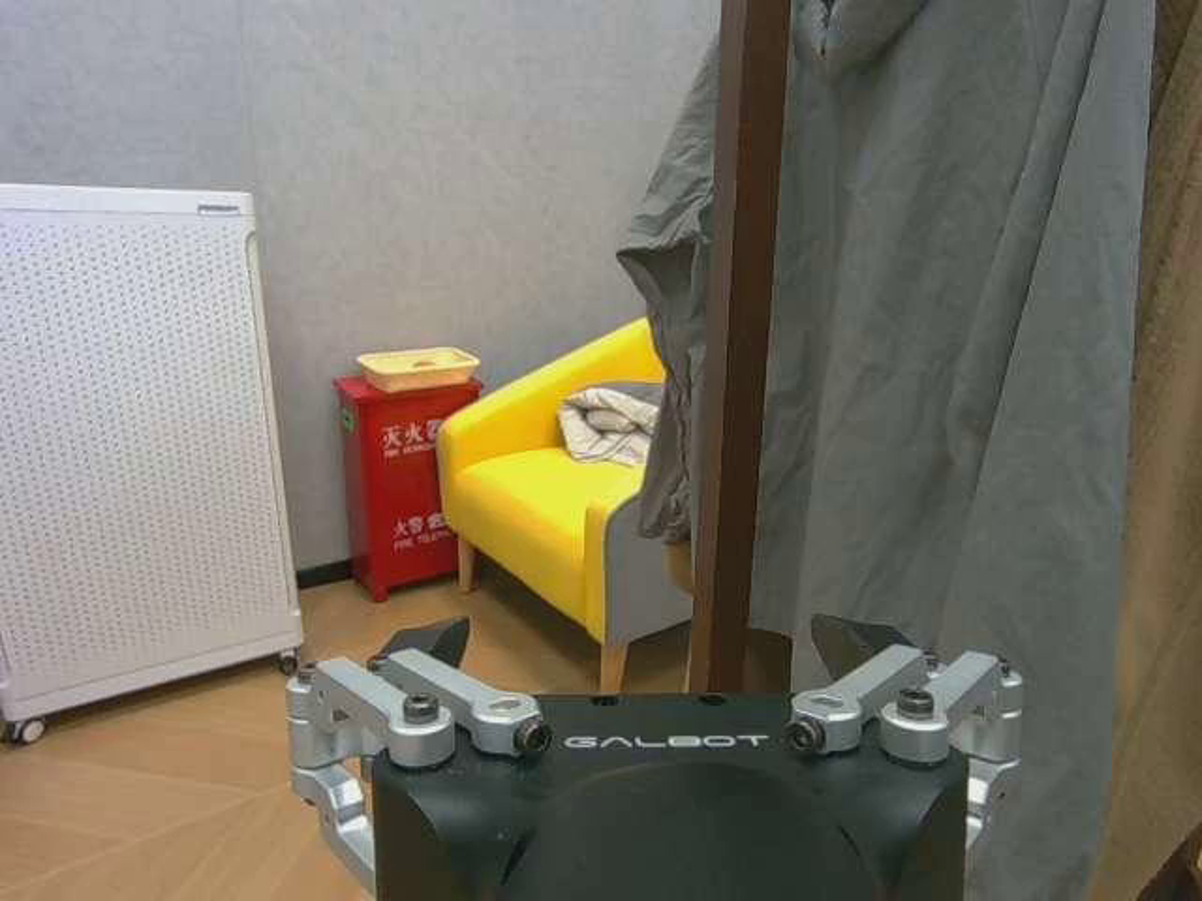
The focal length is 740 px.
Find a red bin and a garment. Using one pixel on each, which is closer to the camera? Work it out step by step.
Red bin: at (402, 543), depth: about 196.1 cm
Garment: at (1157, 736), depth: about 41.4 cm
Depths: 41.4 < 196.1
Closer: garment
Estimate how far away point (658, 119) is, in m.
2.317
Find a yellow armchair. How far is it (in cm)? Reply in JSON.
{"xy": [553, 517], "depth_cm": 157.6}
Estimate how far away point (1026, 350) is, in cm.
35.6
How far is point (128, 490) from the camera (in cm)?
140.1
